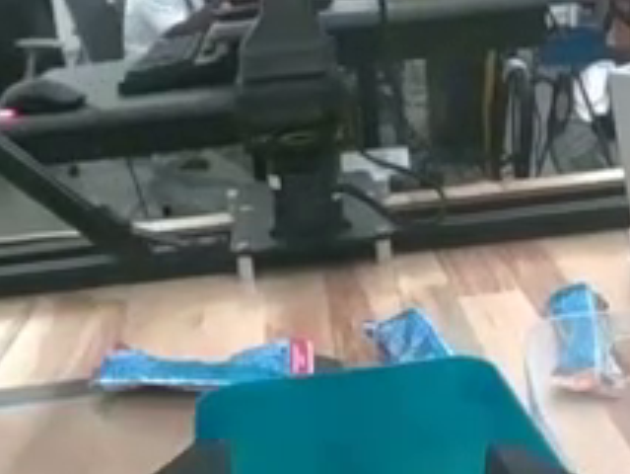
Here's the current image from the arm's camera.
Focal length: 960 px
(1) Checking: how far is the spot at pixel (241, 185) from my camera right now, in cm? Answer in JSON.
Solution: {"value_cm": 85.9}
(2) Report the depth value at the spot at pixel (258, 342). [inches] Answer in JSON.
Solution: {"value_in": 24.4}
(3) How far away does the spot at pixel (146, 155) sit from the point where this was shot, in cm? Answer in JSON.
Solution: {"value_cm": 106.0}
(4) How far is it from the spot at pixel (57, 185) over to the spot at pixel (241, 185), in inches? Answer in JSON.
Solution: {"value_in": 6.8}
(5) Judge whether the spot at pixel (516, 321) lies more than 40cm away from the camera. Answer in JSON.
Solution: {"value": true}
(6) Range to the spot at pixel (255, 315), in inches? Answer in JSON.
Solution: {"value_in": 26.3}
